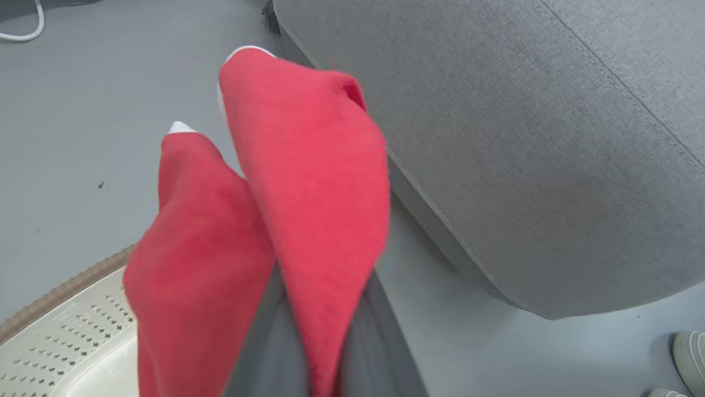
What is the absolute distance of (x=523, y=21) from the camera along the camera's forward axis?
28.1 cm

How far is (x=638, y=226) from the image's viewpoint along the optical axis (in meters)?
0.278

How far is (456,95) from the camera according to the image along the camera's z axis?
331 mm

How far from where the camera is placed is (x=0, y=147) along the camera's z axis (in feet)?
1.307

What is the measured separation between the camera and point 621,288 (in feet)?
1.035

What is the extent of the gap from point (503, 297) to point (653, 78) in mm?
259

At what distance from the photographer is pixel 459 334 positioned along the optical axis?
50.0 centimetres

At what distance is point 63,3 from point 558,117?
0.692 meters

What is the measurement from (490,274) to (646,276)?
0.138 m

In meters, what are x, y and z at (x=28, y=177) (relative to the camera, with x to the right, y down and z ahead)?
(-0.388, -0.024, 0.397)

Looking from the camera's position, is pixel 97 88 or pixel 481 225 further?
pixel 97 88

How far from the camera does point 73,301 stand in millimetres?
253

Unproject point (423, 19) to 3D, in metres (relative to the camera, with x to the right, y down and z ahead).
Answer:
(0.064, -0.162, 0.322)

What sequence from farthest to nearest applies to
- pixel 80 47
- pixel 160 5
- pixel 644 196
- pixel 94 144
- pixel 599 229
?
pixel 160 5 → pixel 80 47 → pixel 94 144 → pixel 599 229 → pixel 644 196

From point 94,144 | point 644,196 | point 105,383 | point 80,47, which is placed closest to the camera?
point 644,196

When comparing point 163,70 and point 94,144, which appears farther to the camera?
point 163,70

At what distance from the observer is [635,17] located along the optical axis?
27.5 centimetres

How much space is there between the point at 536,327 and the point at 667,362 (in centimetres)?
27.0

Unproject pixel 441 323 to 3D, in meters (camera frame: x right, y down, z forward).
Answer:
(0.121, 0.169, 0.500)

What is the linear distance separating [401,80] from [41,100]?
468 millimetres

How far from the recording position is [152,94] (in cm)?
49.7

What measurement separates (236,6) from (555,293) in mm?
656

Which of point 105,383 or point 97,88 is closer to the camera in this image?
point 105,383
